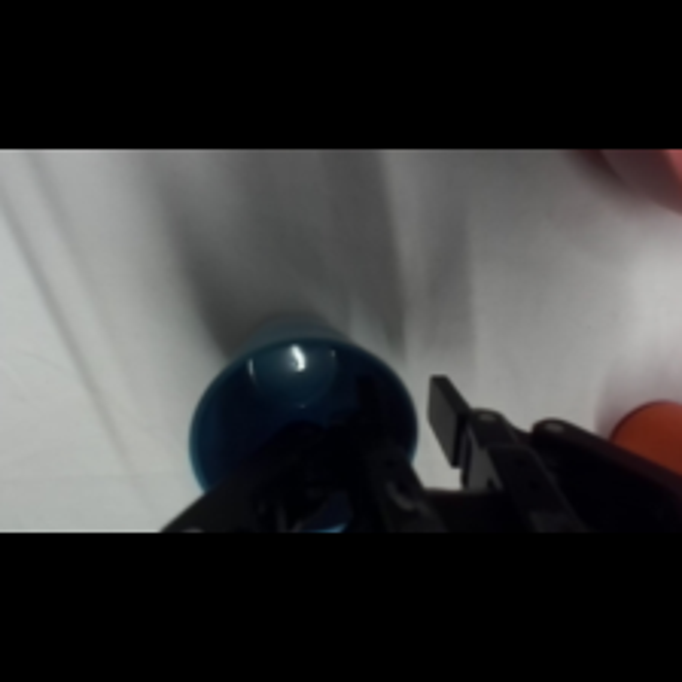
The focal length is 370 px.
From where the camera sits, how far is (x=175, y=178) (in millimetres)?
167

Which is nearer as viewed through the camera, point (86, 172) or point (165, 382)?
point (86, 172)

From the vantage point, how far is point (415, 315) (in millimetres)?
199

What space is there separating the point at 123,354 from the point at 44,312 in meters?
0.04

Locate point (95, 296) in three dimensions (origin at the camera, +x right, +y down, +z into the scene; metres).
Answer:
(-0.121, -0.024, 0.181)

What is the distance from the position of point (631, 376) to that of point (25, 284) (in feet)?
1.10

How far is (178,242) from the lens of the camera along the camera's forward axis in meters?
0.18

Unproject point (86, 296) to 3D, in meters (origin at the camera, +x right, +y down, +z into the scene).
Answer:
(-0.125, -0.024, 0.181)

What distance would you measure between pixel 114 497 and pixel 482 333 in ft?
0.78

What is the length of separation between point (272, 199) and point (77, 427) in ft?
0.54

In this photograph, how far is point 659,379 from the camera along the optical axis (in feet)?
0.75

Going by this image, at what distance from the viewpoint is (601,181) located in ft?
0.61

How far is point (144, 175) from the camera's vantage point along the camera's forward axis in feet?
0.54

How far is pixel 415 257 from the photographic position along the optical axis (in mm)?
189

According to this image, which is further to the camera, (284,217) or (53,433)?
(53,433)

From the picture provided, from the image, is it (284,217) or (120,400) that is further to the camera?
(120,400)

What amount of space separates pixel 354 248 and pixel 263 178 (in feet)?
0.17

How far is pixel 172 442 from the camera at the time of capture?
8.32 inches

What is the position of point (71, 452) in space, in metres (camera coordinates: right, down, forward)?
(-0.152, 0.060, 0.207)

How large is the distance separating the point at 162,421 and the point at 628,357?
27.5cm

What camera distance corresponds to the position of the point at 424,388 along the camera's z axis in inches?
8.45
